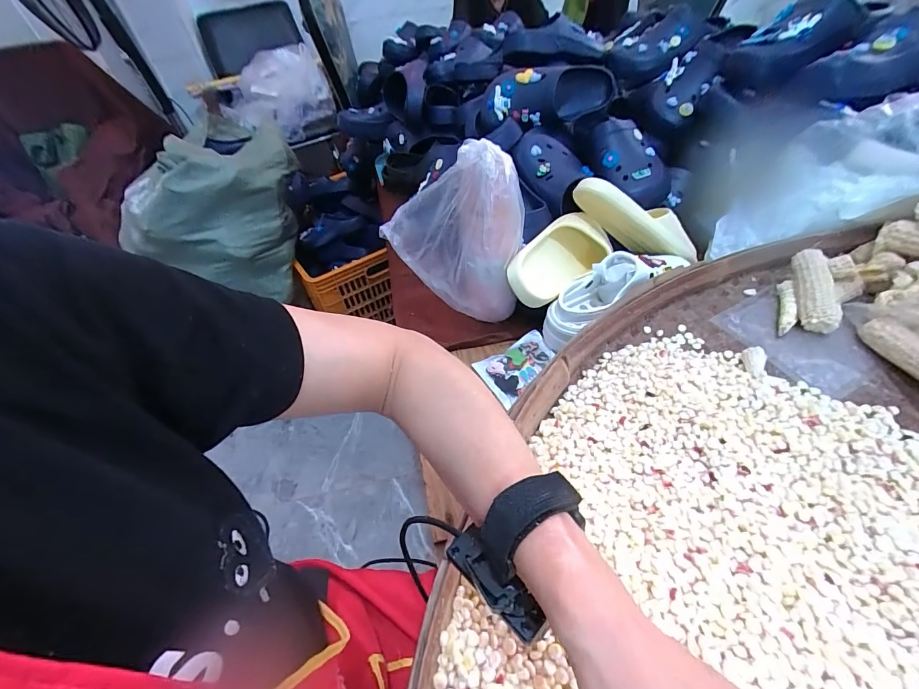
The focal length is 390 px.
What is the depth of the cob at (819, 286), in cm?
48.9
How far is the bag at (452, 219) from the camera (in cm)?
54.7
